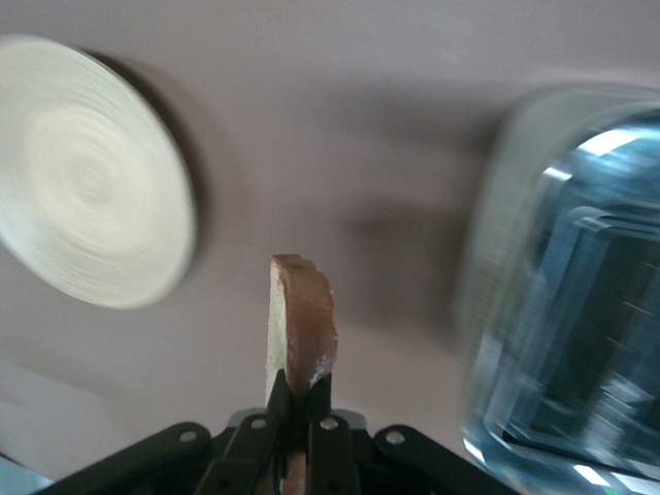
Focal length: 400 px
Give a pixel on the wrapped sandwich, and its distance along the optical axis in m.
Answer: I can't spot any wrapped sandwich.
Locate the bread with one point.
Answer: (302, 319)
Compute the norm of the vector from the spot at (177, 391) to the chrome toaster at (578, 308). Answer in m. A rough figure will do. Tell me briefly.
Answer: The distance is about 0.56 m.
